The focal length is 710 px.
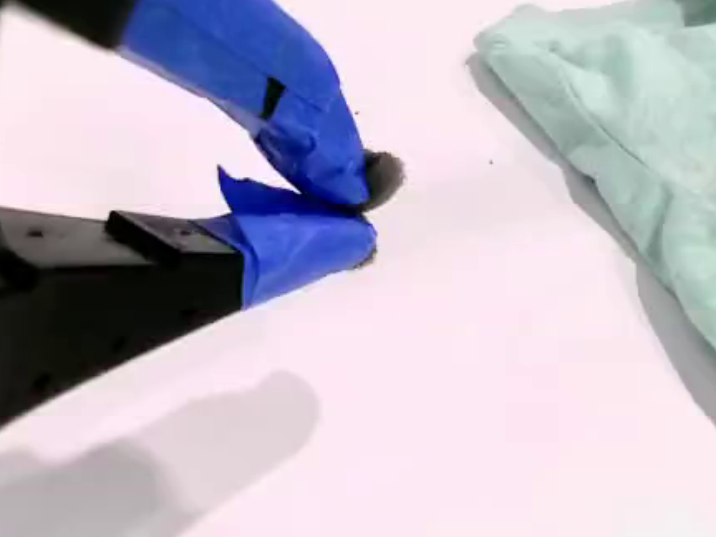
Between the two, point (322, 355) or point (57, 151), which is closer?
point (322, 355)

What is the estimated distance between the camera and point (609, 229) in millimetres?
180

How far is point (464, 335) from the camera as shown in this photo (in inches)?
6.23

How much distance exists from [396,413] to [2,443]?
0.244 feet

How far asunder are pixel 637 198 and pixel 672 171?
1.1cm

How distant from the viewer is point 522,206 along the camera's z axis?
0.189 meters

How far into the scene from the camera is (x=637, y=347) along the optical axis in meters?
0.152

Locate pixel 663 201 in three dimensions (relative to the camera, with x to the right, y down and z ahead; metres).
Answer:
(0.074, -0.018, 0.165)

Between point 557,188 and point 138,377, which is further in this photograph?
point 557,188

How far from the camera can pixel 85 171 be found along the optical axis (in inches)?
8.06

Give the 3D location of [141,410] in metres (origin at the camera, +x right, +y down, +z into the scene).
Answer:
(-0.042, 0.031, 0.151)

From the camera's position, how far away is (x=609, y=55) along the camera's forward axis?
21.3 centimetres

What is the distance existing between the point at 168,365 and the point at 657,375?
10.3 cm

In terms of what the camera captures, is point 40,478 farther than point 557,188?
No

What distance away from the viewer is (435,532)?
5.02 inches

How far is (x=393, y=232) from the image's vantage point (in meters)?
0.184

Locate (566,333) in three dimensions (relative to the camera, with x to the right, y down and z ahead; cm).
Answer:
(4.7, 1.6, 15.7)

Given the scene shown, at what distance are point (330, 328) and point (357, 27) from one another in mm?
153

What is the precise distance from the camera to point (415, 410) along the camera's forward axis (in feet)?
0.477

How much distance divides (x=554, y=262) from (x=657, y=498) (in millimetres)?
66

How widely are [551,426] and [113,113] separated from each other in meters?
0.164
